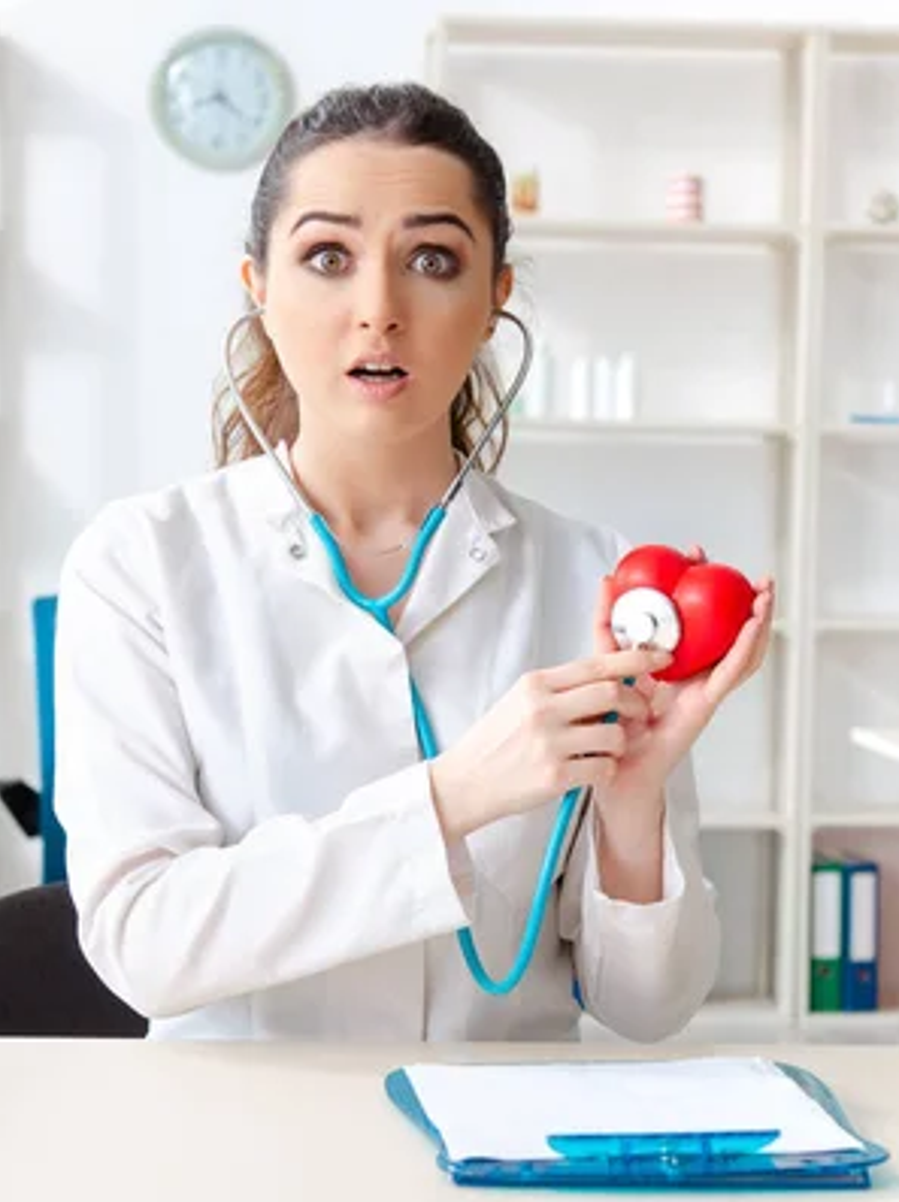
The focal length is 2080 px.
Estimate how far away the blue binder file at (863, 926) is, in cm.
449.2
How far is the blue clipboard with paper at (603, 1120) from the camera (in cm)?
111.3
